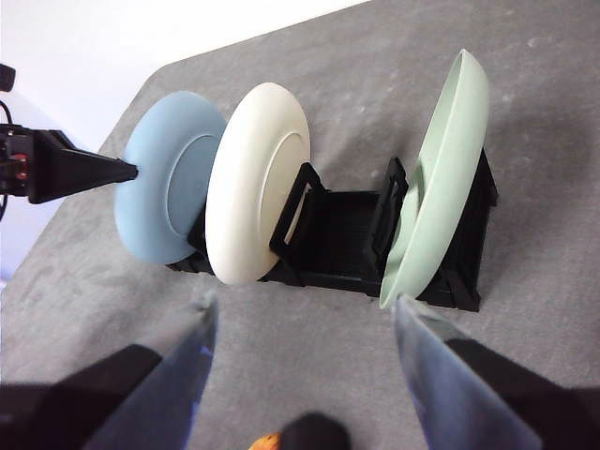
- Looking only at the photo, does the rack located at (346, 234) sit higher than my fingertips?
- Yes
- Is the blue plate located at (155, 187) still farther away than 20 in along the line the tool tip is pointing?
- No
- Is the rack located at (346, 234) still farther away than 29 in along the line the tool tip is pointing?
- No
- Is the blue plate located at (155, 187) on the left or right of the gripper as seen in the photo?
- Left
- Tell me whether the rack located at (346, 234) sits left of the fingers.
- No
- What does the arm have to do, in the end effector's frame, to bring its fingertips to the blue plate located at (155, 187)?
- Left 5.9 in / down 1.8 in / forward 11.4 in
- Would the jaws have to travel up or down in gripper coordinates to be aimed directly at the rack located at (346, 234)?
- Down
